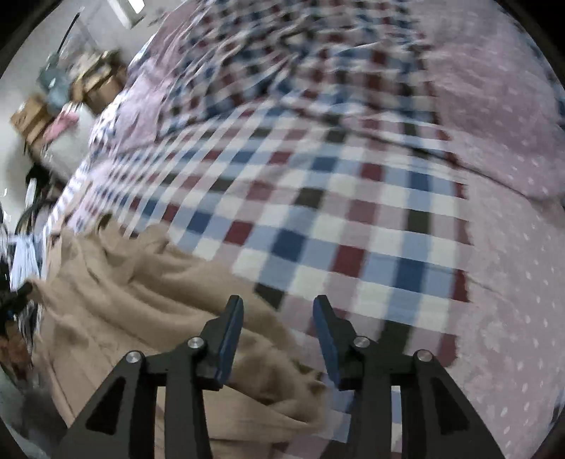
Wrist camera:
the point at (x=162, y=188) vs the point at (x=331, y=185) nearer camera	The point at (x=331, y=185).
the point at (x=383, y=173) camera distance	186 mm.
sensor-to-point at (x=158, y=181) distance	272 mm.
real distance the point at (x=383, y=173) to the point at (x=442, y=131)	128 mm.
